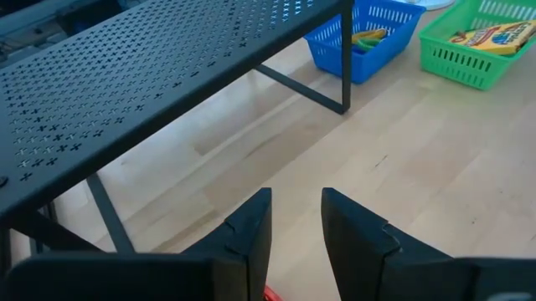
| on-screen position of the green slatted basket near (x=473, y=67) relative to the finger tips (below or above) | above |
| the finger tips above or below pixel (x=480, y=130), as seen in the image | below |
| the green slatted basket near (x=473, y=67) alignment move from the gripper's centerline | right: 240 mm, then up: 42 mm |
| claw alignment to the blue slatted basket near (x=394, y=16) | right: 186 mm, then up: 115 mm |
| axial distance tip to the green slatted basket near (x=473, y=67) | 253 mm |
